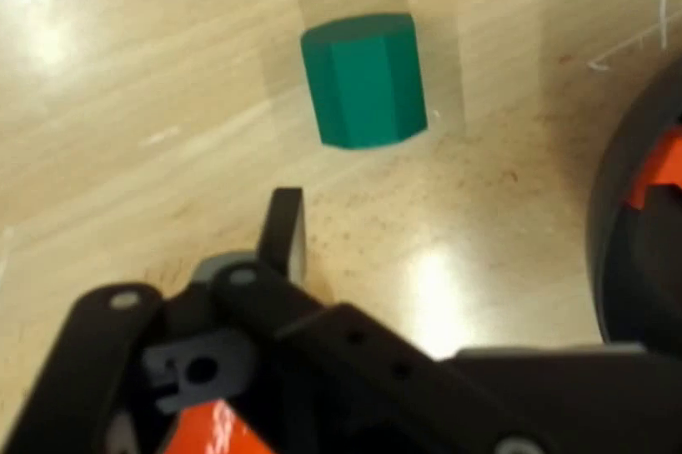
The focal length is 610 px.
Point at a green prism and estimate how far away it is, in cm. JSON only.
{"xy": [361, 48], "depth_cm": 18.1}
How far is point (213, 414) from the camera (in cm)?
21.4
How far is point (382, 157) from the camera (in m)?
0.24
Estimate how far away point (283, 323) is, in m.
0.10
